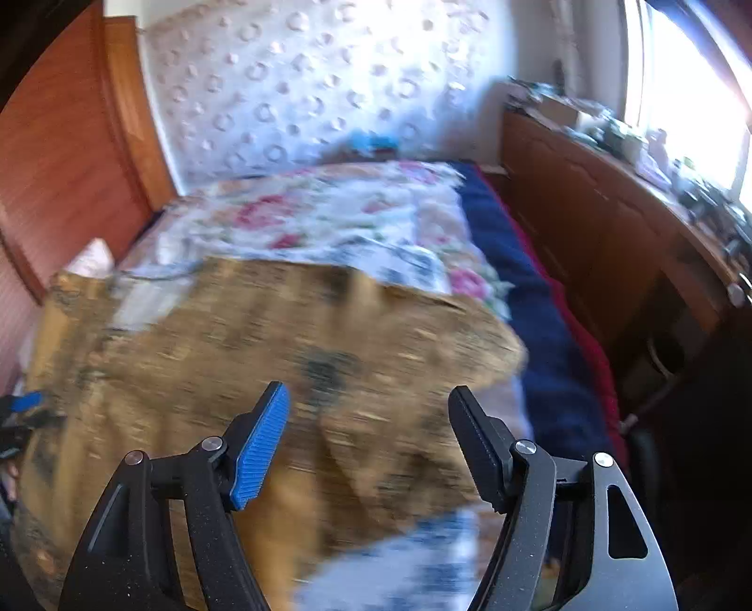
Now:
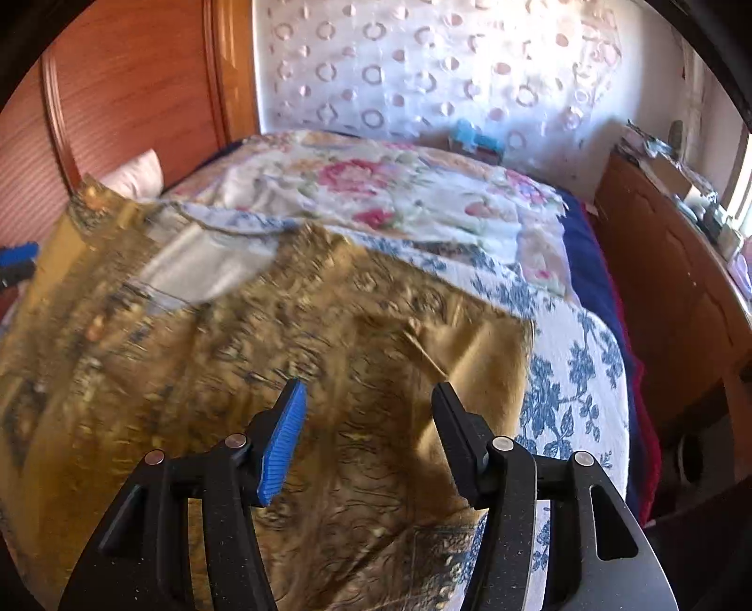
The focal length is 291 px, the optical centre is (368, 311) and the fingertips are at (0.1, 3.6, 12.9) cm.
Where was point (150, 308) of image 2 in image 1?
[129, 334]
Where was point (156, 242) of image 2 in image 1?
[119, 299]
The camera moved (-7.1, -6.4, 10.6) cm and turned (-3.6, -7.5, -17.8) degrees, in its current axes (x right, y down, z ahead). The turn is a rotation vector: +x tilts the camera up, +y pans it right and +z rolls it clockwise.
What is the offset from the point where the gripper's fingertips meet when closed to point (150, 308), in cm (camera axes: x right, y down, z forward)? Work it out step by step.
In image 1: (129, 334)
Lens distortion: too large to triangulate
Estimated depth: about 15.7 cm
Right of the camera: about -14.8 cm
Down from the camera: about -0.2 cm
From the fingertips = (right, down, depth) - fingertips = (-14.8, -0.2, 15.7) - (0.1, 3.6, 12.9) = (-14.9, -3.8, 2.8) cm
Would closing now pinch that exact spot? no
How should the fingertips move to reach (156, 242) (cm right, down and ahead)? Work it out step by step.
In image 1: (119, 299)
Lens distortion: too large to triangulate
Estimated depth: about 20.5 cm
Right of the camera: about -19.1 cm
Down from the camera: about -6.2 cm
From the fingertips = (right, down, depth) - fingertips = (-19.1, -6.2, 20.5) - (0.1, 3.6, 12.9) = (-19.2, -9.8, 7.6) cm
Would closing now pinch that exact spot? no
